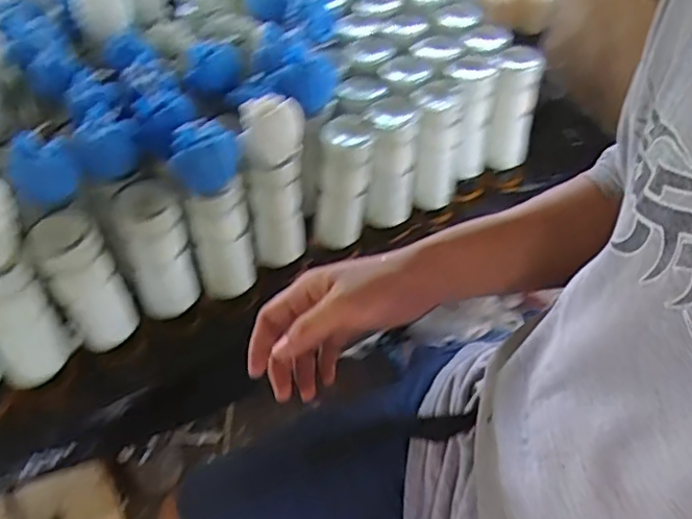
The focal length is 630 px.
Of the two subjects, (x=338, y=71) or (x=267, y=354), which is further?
(x=338, y=71)

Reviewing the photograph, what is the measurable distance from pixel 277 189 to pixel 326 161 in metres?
0.08

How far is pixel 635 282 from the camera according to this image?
0.31 m

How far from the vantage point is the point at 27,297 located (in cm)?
63.9

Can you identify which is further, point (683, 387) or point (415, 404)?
point (415, 404)

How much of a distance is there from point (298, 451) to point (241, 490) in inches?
2.46

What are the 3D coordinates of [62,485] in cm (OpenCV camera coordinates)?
(-43.8, 34.8, 96.4)

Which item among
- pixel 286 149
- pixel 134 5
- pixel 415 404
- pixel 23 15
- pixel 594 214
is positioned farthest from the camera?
pixel 134 5

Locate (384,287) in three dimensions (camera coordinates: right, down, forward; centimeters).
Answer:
(2.8, 2.1, 46.6)

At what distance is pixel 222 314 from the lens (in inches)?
31.50

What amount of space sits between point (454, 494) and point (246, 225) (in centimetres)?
38.3

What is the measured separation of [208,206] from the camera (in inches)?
27.08

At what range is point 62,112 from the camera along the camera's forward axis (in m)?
0.74

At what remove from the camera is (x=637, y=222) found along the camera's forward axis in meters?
0.31

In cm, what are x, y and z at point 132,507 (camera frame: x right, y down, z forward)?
(-36.1, 41.9, 105.9)

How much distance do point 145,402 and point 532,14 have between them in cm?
105.7

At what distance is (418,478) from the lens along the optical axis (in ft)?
1.79

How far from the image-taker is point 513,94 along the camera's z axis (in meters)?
0.90

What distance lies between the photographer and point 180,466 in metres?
1.11

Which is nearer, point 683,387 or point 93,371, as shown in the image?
point 683,387

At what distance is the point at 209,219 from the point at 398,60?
380 mm

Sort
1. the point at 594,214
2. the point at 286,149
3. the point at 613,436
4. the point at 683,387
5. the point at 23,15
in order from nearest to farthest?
the point at 683,387
the point at 613,436
the point at 594,214
the point at 286,149
the point at 23,15

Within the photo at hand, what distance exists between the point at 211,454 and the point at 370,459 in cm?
67.9
